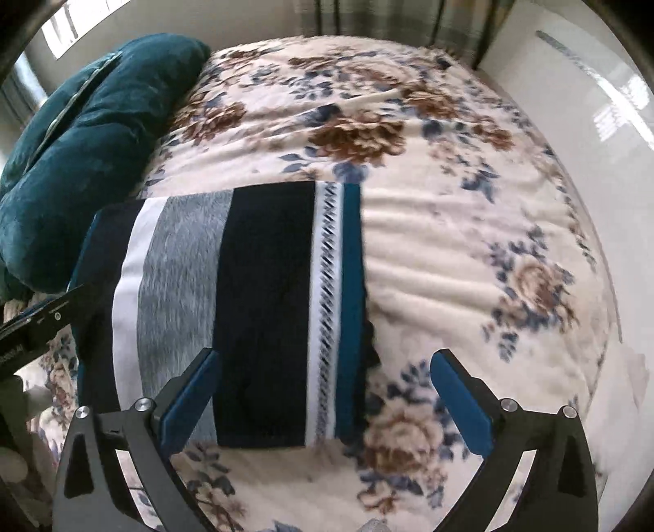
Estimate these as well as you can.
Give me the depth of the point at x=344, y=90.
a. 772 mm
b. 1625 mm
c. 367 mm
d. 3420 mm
c
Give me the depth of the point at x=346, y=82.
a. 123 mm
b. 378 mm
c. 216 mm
b
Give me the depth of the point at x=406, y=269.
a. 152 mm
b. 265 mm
b
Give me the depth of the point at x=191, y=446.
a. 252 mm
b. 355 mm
a
